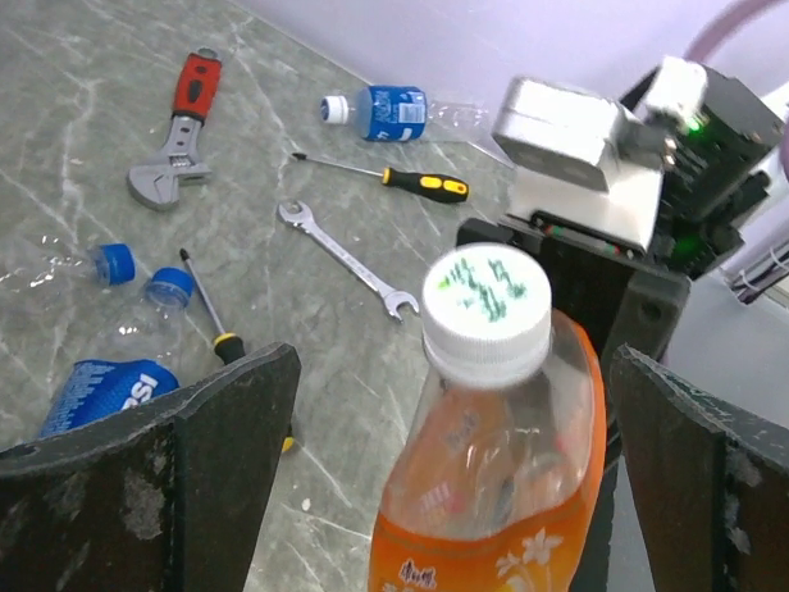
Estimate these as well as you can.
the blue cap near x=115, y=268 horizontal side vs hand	left
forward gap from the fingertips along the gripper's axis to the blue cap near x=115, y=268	0.187 m
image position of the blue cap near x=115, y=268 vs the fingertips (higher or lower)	higher
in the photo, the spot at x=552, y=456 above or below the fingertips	below
